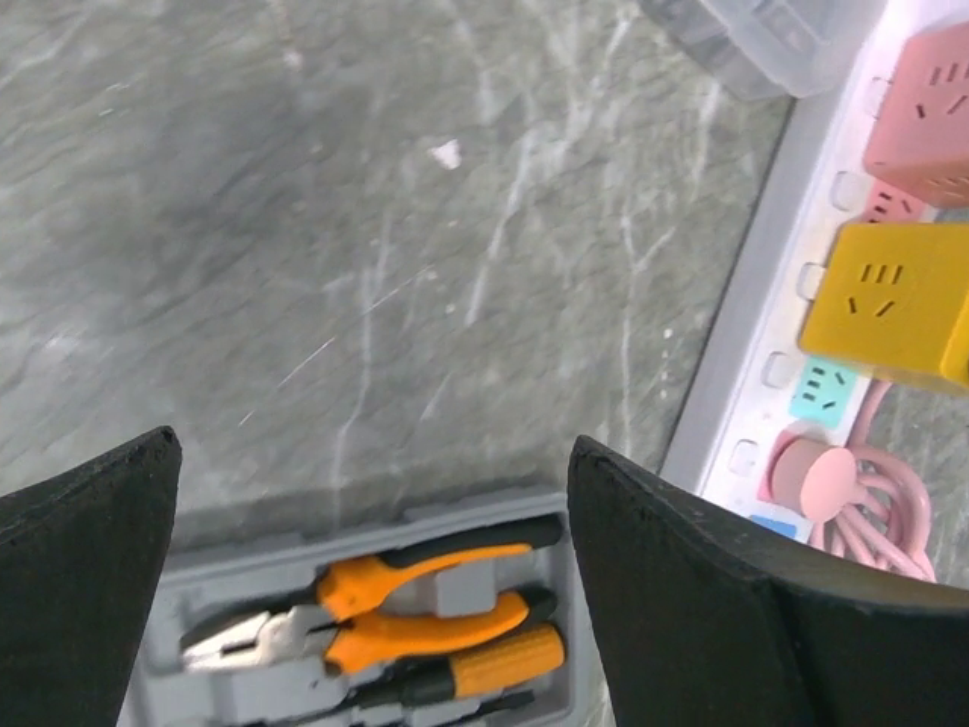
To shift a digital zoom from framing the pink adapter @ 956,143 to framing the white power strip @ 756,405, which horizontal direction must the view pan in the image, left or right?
Left

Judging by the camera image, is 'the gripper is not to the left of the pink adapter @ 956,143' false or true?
False

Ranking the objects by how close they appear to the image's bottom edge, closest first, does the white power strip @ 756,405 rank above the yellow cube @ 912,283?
Yes

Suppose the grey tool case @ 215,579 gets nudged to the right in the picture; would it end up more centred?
Yes

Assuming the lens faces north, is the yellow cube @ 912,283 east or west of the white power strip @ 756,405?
East

